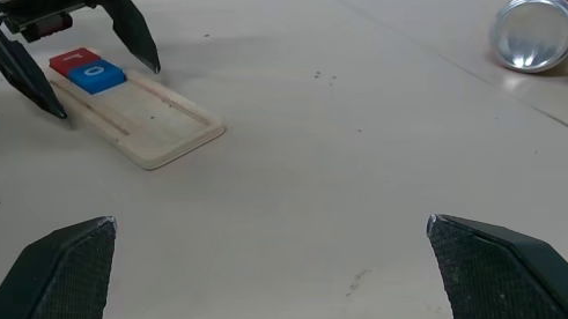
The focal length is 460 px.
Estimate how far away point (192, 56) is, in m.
0.348
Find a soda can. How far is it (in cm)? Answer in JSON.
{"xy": [533, 34], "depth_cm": 30.9}
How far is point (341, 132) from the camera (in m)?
0.263
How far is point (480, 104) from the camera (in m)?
0.283
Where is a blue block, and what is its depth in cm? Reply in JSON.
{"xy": [100, 74], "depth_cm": 31.8}
